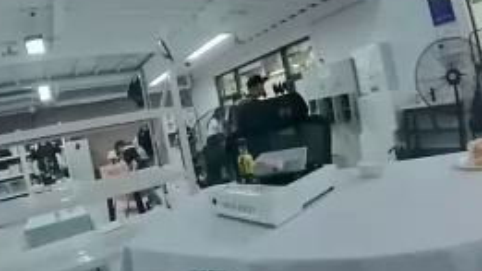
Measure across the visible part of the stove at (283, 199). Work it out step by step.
Real size ≈ 33.8 cm
Opposite edges: (215, 213), (329, 190)
Apparent size = √((329 − 215)² + (213 − 190)²) = 116 px
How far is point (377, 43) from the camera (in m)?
3.116
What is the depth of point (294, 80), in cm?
472.0
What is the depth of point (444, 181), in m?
0.624
